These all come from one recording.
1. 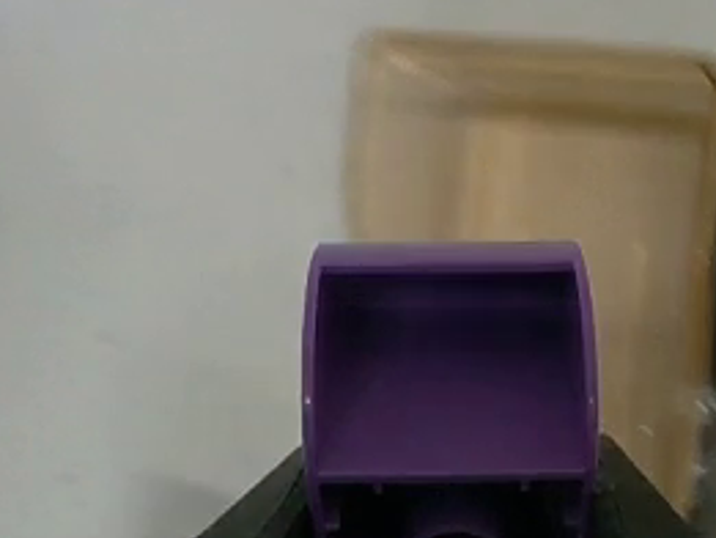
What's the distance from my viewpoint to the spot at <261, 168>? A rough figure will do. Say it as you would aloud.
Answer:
Thirty-three centimetres.
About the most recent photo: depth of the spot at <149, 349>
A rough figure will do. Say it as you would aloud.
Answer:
Thirty-five centimetres.
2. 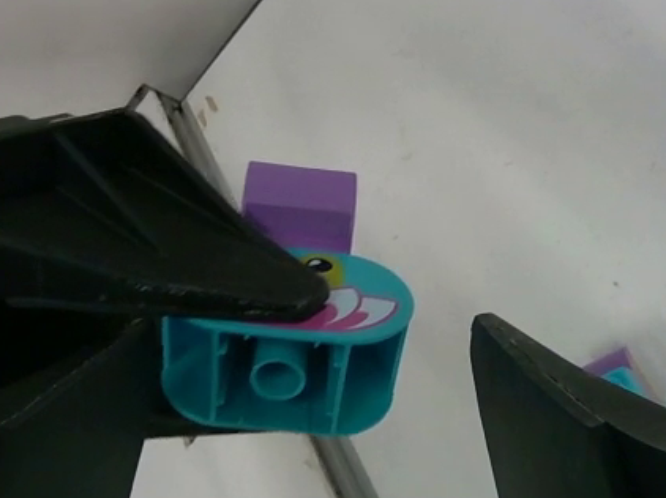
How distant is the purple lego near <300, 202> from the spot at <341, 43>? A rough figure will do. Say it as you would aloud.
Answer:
Forty-two centimetres.
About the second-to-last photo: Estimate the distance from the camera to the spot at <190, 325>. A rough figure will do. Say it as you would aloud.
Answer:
Thirty-four centimetres.
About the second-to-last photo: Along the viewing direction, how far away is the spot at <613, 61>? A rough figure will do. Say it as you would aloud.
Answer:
Twenty-eight centimetres.
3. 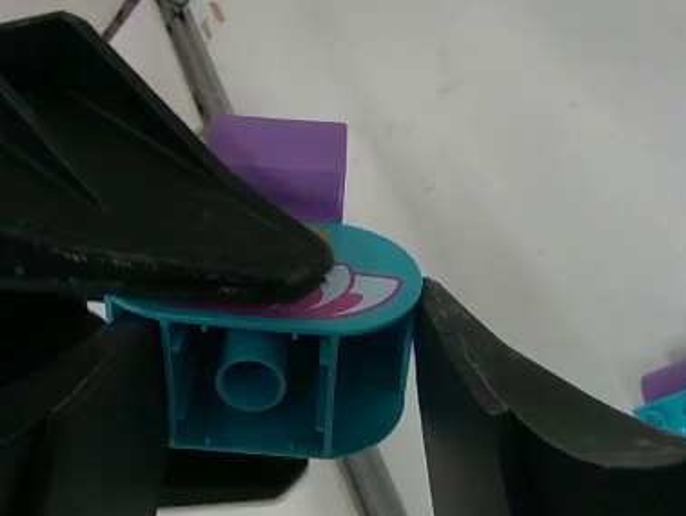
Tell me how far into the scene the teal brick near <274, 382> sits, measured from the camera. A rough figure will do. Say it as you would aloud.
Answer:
Thirteen centimetres.
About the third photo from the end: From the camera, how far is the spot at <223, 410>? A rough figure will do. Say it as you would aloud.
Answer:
Thirty-four centimetres.
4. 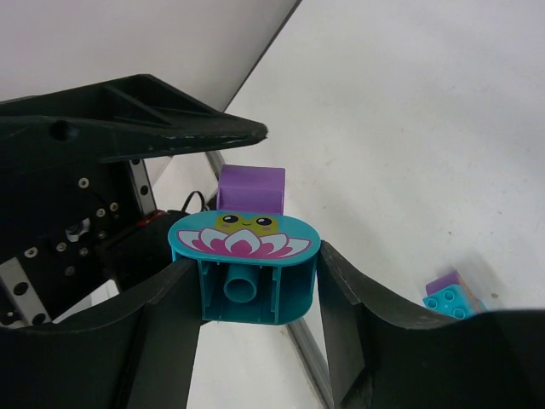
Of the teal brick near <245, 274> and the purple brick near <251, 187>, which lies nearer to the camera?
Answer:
The teal brick.
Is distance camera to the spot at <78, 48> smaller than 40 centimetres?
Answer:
No.
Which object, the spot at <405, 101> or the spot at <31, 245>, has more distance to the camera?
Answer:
The spot at <405, 101>.
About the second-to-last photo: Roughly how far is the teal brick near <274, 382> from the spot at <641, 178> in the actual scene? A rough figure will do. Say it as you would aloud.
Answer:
Twenty-nine centimetres.
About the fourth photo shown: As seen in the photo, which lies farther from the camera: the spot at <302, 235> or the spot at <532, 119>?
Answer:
The spot at <532, 119>.
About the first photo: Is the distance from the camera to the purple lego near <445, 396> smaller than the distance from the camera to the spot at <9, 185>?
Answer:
Yes.
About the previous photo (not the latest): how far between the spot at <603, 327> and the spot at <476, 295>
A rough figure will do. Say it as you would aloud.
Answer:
Eight centimetres.
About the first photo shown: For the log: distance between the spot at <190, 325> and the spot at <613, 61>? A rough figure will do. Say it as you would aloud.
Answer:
Fifteen centimetres.
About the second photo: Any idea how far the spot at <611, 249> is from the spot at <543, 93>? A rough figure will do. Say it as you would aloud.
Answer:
Twelve centimetres.
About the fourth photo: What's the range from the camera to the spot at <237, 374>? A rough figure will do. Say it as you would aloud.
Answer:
Fifty-two centimetres.
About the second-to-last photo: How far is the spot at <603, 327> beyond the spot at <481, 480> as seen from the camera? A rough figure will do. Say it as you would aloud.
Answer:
Twenty-nine centimetres.
